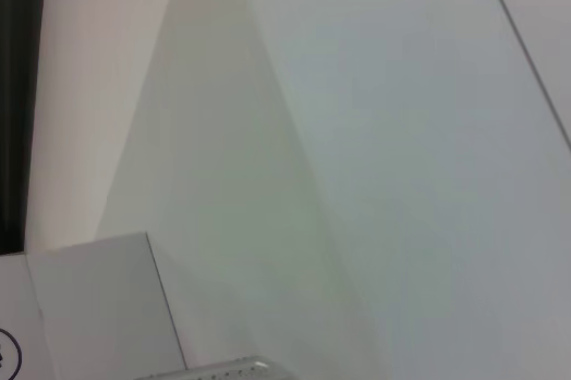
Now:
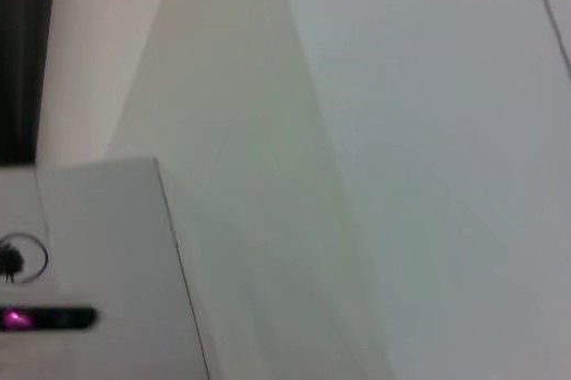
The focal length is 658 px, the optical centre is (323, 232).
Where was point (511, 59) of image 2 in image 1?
[492, 101]
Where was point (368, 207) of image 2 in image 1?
[365, 257]
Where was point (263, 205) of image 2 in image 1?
[258, 266]
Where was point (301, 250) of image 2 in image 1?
[300, 308]
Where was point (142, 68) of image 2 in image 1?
[128, 144]
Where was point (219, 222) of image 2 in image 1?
[215, 289]
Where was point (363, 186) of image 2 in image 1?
[358, 237]
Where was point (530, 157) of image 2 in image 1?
[521, 192]
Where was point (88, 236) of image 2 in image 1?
[82, 315]
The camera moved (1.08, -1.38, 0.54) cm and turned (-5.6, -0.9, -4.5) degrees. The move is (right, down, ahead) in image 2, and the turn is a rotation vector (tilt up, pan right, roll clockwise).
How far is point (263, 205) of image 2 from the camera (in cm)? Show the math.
Match in image 1: (258, 266)
Lens distortion: small
Without the rotation = (258, 266) rotated by (5.6, 0.9, 4.5) degrees = (268, 197)
Shift in y = 197 − 205 = -8 px, too small to triangulate
Depth by eye ≈ 124.2 cm
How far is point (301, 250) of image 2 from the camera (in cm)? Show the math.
Match in image 1: (300, 308)
Lens distortion: small
Without the rotation = (300, 308) rotated by (5.6, 0.9, 4.5) degrees = (307, 242)
Shift in y = 242 − 250 = -8 px, too small to triangulate
Depth by eye ≈ 112.3 cm
